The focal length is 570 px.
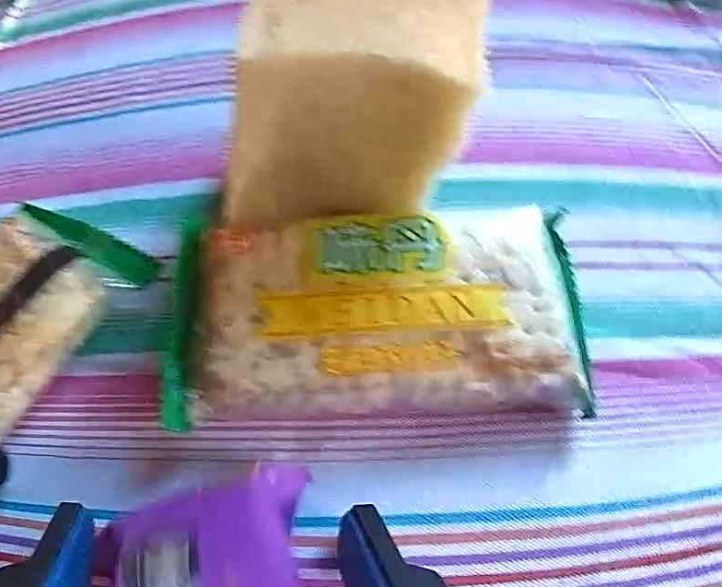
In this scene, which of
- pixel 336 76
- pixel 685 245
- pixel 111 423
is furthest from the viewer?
pixel 685 245

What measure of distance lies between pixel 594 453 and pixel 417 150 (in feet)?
0.28

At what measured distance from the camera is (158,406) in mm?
140

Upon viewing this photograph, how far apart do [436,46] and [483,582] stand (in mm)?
119

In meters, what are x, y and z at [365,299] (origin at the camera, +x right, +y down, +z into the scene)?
(0.001, 0.001, 0.134)

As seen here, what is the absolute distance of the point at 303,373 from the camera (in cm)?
12.7

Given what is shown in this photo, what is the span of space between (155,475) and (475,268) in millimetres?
95

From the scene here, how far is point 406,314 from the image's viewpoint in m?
0.13

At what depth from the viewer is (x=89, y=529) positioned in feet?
0.33

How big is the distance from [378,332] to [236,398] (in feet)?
0.12

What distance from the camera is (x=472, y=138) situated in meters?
0.19

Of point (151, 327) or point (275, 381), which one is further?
point (151, 327)

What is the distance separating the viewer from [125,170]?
18.2 centimetres

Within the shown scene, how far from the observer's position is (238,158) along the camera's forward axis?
0.14 metres

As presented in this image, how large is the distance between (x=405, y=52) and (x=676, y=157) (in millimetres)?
132

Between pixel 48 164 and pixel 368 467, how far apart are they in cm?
15.8

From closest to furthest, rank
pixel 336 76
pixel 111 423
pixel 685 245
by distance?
pixel 336 76 → pixel 111 423 → pixel 685 245

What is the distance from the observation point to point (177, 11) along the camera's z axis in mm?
230

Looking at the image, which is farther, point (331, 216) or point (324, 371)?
point (331, 216)

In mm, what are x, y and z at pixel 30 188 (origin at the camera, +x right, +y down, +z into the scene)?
(-117, -42, 180)

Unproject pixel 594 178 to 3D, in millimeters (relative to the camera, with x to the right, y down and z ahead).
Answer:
(81, -40, 180)

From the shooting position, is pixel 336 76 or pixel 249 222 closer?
pixel 336 76

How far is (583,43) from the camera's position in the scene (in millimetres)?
215
